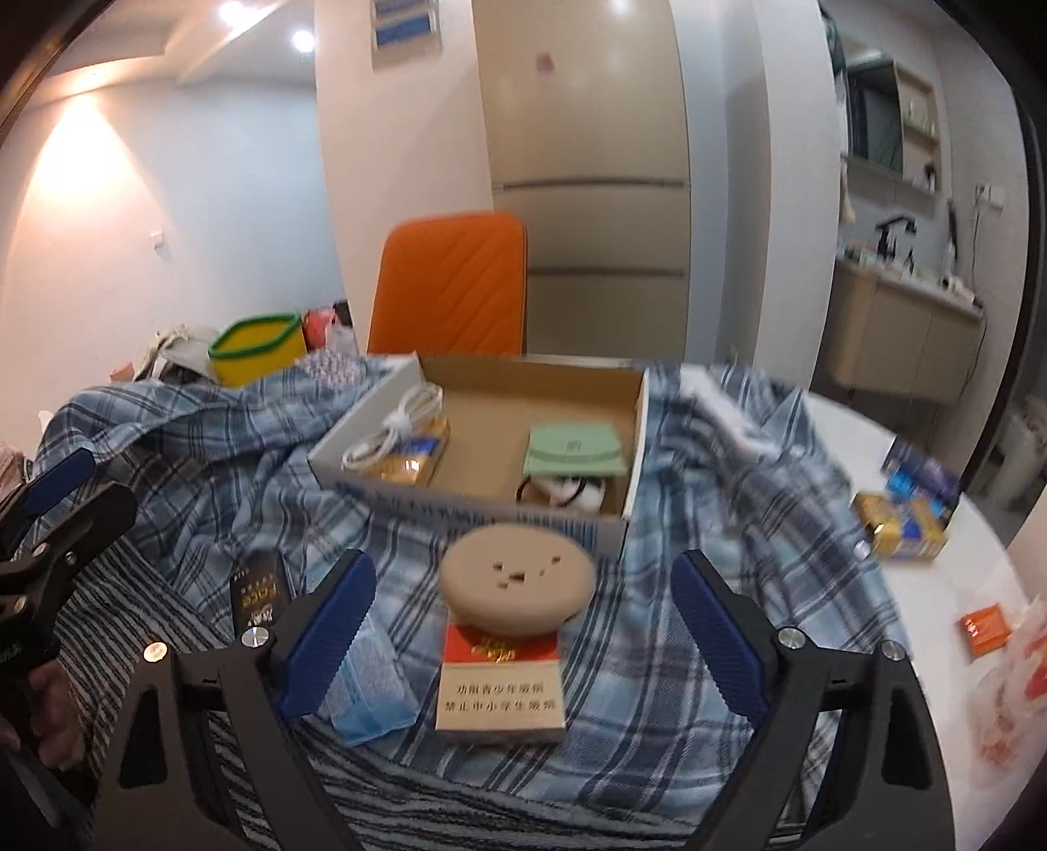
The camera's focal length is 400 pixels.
Compared with 180 millimetres, is the round beige puck wider?
A: No
B: Yes
Answer: A: No
In the image, should the round beige puck move up or down to reach the cardboard box seen at (492, 397)?
A: down
B: up
Answer: B: up
To be at the round beige puck, must the cardboard box seen at (492, 397) go farther from the camera or closer to it?
A: farther
B: closer
Answer: B: closer
